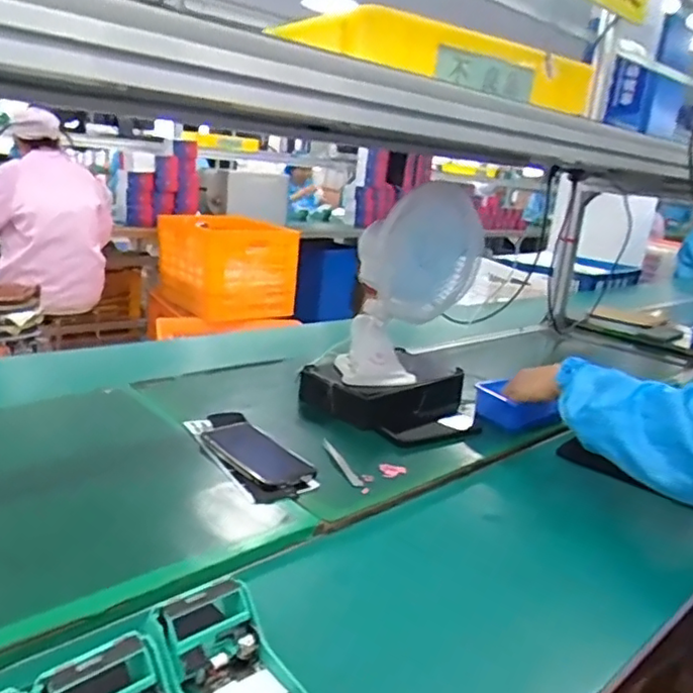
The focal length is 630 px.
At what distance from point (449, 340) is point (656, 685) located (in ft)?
2.714

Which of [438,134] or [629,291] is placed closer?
[438,134]

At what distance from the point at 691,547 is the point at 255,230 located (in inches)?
91.21

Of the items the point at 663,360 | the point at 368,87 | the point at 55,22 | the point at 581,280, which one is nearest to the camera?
the point at 55,22

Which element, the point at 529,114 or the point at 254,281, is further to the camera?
the point at 254,281

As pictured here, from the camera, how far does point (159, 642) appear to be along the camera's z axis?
0.450 meters

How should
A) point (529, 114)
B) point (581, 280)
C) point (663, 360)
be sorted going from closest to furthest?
point (529, 114), point (663, 360), point (581, 280)

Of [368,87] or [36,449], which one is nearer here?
[368,87]

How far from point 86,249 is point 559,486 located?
7.451ft

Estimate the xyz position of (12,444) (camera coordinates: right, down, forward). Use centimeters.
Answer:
(-46.4, 13.7, 87.5)

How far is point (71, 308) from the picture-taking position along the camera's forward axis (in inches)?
104.90

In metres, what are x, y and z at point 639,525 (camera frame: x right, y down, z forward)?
(0.371, 0.227, 0.796)

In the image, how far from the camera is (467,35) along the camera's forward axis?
747 mm

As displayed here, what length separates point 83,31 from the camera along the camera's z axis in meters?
0.443

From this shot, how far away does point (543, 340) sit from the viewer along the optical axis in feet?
5.335

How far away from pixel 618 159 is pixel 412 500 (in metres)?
0.617

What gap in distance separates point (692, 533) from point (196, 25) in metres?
0.785

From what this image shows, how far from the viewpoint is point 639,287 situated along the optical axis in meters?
2.576

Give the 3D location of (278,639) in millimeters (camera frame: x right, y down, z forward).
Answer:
(-63, 273, 586)

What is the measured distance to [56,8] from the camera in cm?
42.6

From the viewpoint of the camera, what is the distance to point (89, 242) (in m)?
2.582

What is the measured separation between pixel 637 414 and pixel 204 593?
554 millimetres

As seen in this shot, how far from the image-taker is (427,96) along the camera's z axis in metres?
0.674
